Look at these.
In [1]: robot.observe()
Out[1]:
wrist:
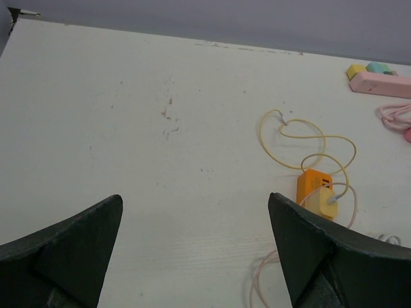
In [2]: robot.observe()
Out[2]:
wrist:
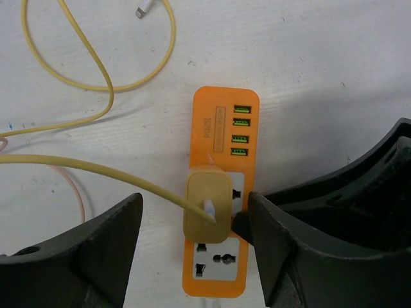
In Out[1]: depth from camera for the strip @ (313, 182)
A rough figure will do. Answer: That's 416 mm.
